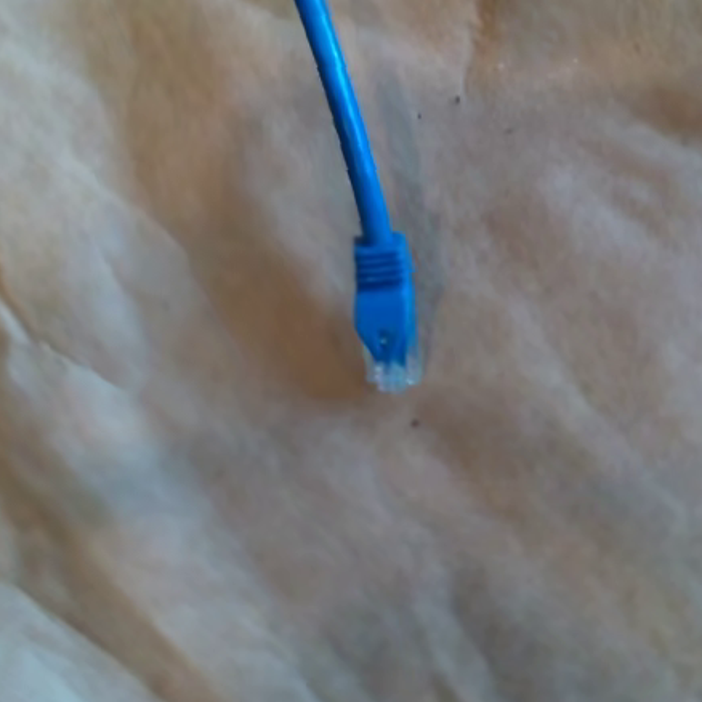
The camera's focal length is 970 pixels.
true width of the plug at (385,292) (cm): 1.3
